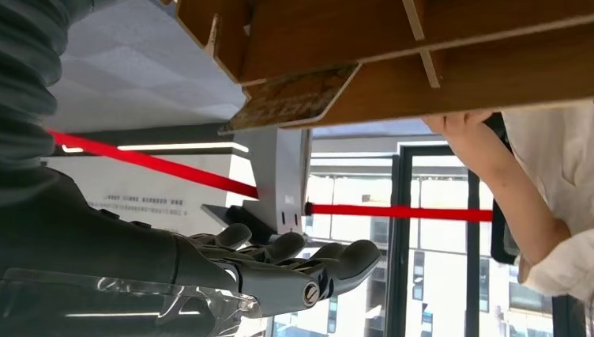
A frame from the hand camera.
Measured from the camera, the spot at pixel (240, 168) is 3.05 m away.
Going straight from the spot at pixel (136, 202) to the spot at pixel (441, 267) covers 3.09 m.
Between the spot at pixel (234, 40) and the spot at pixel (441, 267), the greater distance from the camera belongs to the spot at pixel (441, 267).
